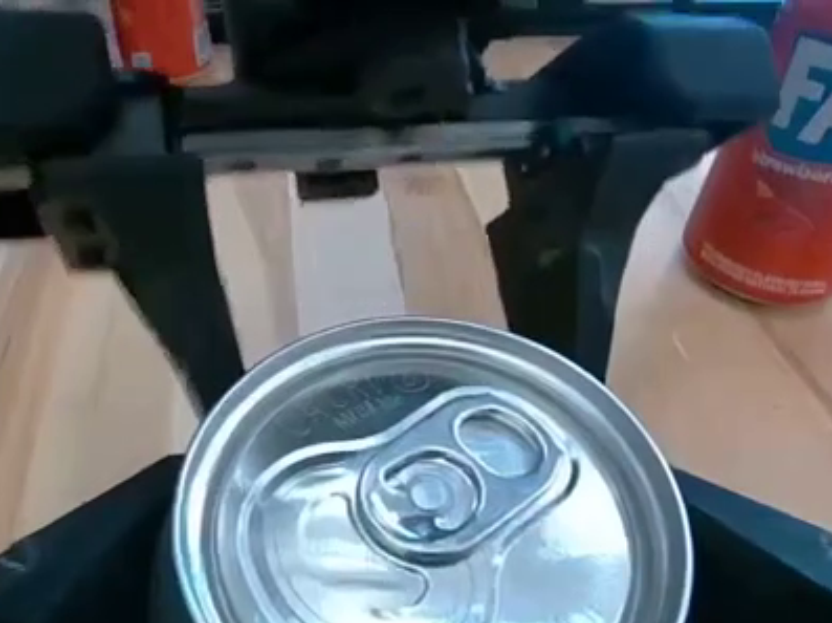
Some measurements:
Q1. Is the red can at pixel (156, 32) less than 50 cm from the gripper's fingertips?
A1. yes

